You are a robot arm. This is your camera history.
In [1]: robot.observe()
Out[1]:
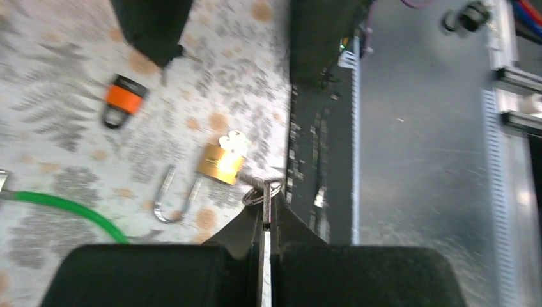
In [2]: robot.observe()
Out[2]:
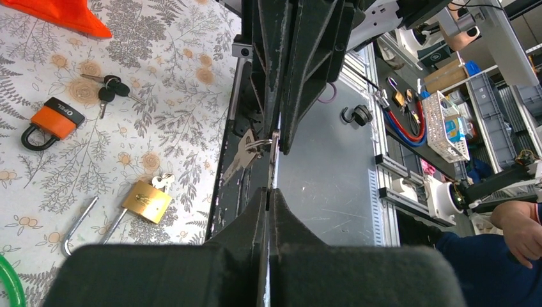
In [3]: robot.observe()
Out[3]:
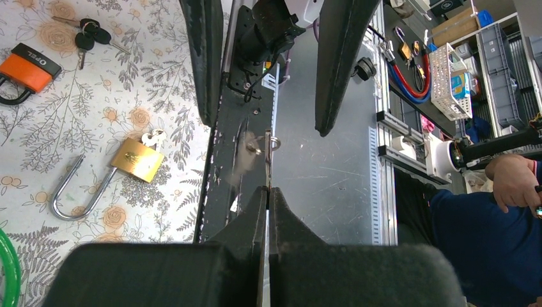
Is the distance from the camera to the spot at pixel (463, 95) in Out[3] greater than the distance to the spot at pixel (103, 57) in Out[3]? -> yes
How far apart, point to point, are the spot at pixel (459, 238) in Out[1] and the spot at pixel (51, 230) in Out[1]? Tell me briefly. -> Estimated: 677 mm.
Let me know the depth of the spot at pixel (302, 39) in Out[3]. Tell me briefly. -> Approximately 688 mm.
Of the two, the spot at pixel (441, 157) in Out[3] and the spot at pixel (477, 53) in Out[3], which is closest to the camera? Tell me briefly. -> It's the spot at pixel (441, 157) in Out[3].
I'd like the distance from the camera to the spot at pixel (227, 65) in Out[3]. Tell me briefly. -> It's roughly 519 mm from the lens.
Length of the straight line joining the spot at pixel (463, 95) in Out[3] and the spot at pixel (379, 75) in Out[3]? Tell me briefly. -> The distance is about 623 mm.
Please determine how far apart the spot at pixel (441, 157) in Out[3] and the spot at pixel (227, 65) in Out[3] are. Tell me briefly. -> 792 mm or so.
